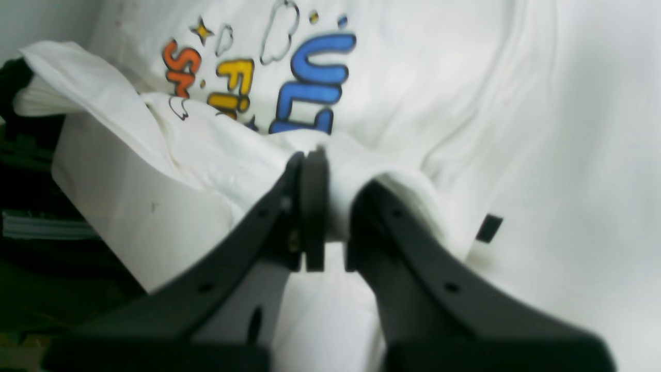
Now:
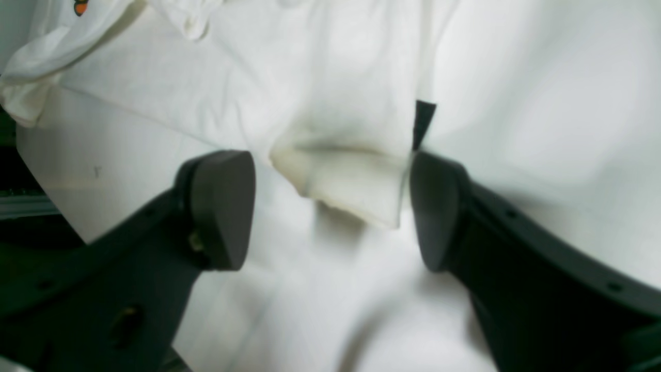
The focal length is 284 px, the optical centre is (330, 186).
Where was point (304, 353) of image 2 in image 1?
[330, 359]
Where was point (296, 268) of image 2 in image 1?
[329, 292]
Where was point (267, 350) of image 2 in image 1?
[298, 359]
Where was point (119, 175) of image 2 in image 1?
[175, 211]
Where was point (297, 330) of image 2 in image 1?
[326, 341]
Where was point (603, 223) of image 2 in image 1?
[526, 269]
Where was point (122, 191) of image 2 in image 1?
[176, 224]
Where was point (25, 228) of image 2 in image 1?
[34, 250]
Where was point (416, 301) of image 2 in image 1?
hidden
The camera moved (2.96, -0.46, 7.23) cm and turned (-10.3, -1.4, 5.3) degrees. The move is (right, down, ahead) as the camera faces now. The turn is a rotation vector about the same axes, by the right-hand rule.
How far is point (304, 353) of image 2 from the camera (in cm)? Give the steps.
In image 1: (330, 359)
Lens distortion: small
Without the rotation = (330, 359) rotated by (10.3, 1.4, -5.3) degrees = (349, 295)
Disparity in y = 295 − 353 = -58 px
Pixels from centre = 295 − 186 = 109 px
Depth = (focal length × move down − pixels from centre × move ahead) ÷ disparity = (284 × (-0.46) − 109 × 7.23) ÷ (-58) = (-130.64 − 788.07) ÷ (-58) = -918.71 ÷ (-58) = 15.8 cm
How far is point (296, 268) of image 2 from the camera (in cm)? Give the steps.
In image 1: (329, 292)
Lens distortion: small
Without the rotation = (329, 292) rotated by (10.3, 1.4, -5.3) degrees = (343, 236)
Disparity in x = 343 − 296 = 47 px
Pixels from centre = 343 − 330 = 13 px
Depth = (focal length × move right − pixels from centre × move ahead) ÷ disparity = (284 × 2.96 − 13 × 7.23) ÷ 47 = (840.64 − 93.99) ÷ 47 = 746.65 ÷ 47 = 15.9 cm
